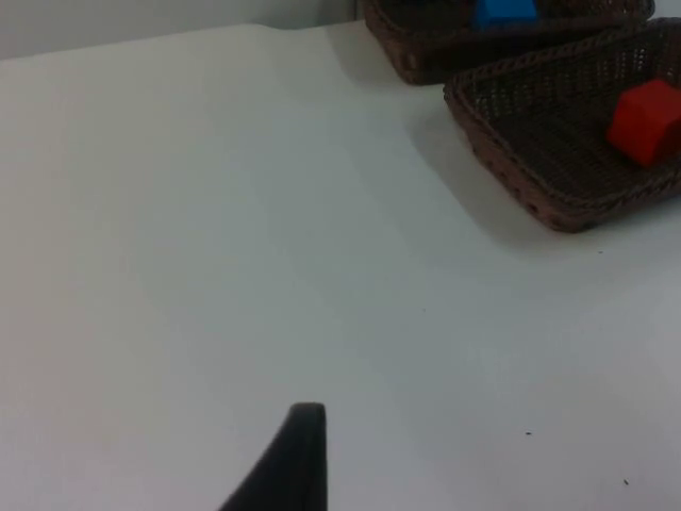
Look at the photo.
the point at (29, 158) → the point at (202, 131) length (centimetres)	15.3
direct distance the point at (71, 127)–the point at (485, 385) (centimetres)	44.3
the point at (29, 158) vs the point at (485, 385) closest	point at (485, 385)
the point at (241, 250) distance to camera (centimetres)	52.1
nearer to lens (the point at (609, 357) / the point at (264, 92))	point at (609, 357)
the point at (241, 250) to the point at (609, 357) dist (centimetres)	28.6
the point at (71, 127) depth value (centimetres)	61.5
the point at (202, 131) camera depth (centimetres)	61.8
